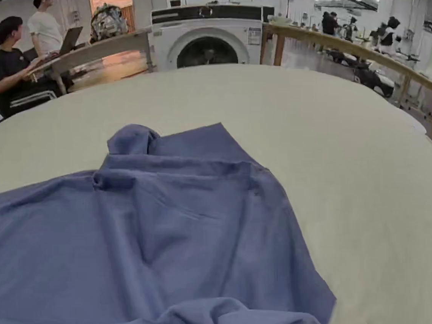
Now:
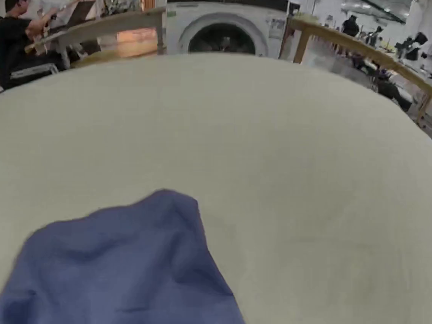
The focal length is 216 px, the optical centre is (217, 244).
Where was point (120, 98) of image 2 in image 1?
[133, 108]
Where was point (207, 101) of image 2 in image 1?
[206, 104]
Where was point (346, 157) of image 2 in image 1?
[323, 131]
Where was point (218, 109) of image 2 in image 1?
[216, 108]
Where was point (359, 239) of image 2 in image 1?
[340, 182]
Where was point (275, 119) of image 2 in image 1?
[262, 111]
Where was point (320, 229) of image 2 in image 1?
[307, 177]
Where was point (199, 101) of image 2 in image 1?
[200, 104]
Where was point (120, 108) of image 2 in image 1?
[136, 115]
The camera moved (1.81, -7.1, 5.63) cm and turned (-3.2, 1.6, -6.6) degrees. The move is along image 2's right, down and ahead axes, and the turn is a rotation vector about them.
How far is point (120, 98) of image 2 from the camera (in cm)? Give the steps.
Same point in image 1: (133, 108)
Lens distortion: too large to triangulate
Estimated depth ≈ 30.9 cm
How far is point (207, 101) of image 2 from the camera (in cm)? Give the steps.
Same point in image 1: (206, 104)
Lens distortion: too large to triangulate
Estimated depth ≈ 30.2 cm
